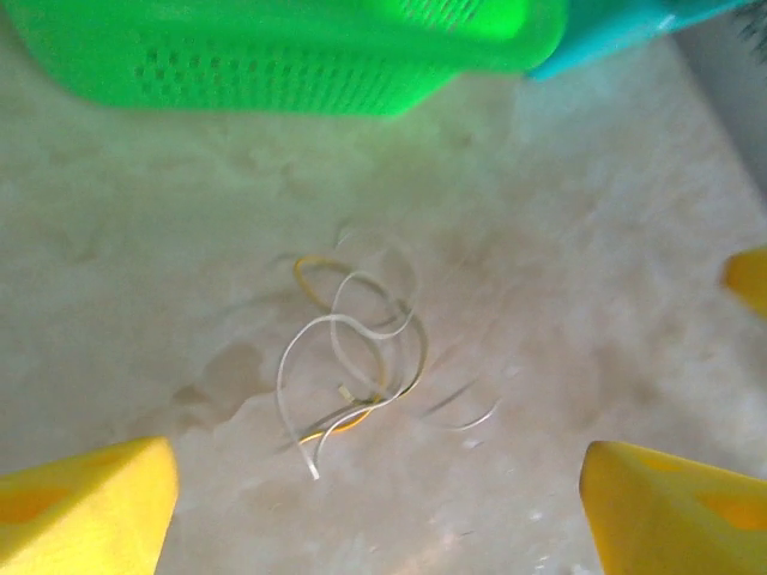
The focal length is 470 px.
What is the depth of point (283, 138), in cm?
24.8
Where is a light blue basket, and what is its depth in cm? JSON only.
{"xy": [603, 26], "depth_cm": 29.2}
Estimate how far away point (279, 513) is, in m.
0.193
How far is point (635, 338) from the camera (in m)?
0.335
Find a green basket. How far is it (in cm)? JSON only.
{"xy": [424, 48], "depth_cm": 17.5}
